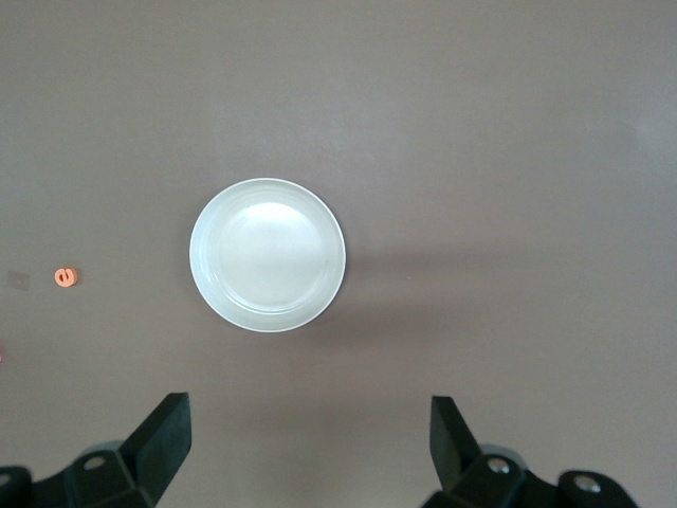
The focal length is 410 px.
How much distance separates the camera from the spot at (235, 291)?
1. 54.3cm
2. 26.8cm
1
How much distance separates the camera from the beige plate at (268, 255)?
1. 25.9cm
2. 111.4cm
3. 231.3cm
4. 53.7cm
4
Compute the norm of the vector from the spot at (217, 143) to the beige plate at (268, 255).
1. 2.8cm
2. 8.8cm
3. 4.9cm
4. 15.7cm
4
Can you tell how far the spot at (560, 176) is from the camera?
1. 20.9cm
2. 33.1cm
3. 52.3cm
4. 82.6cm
3
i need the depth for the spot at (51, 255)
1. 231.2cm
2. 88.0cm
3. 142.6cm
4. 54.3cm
4
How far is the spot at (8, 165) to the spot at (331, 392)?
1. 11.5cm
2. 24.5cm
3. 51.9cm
3
